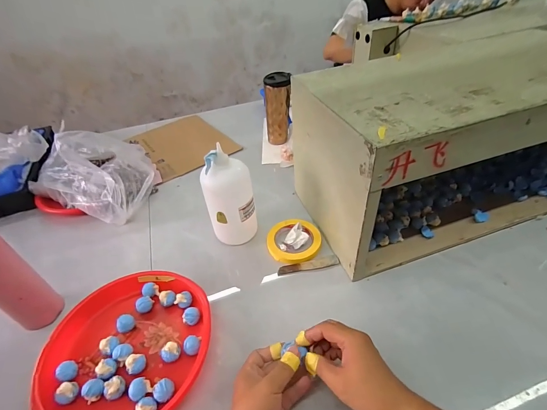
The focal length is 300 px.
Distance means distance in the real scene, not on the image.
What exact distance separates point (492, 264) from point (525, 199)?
199 millimetres

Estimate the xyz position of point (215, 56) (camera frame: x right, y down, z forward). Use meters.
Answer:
(-0.382, -0.985, 1.981)

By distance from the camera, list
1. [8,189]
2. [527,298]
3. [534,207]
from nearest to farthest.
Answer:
[527,298] → [534,207] → [8,189]

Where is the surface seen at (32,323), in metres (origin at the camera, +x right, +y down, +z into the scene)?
(-0.399, 0.197, 0.495)

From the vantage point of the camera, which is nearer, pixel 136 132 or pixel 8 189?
pixel 8 189

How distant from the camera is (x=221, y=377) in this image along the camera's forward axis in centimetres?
44.2

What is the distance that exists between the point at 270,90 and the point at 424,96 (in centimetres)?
45.0

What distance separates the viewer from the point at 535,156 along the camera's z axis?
0.67 meters

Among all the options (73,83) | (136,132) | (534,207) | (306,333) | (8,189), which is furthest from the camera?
(73,83)

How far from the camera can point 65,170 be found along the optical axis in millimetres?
721

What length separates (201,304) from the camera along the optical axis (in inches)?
19.64

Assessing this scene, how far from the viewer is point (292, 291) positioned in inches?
20.99

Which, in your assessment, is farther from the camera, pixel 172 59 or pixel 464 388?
pixel 172 59

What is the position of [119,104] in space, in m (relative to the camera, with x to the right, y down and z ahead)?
(-0.972, -0.636, 1.880)

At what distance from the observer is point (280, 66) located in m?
2.12

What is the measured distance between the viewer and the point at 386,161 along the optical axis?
0.38 metres

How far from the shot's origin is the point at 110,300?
0.52m

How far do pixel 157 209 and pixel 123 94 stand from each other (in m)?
1.49

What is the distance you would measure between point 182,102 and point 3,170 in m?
1.52

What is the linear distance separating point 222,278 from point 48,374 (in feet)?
0.94

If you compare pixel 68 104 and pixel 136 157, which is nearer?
pixel 136 157

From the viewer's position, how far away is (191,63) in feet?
6.52

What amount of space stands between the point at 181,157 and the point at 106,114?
1.36 metres
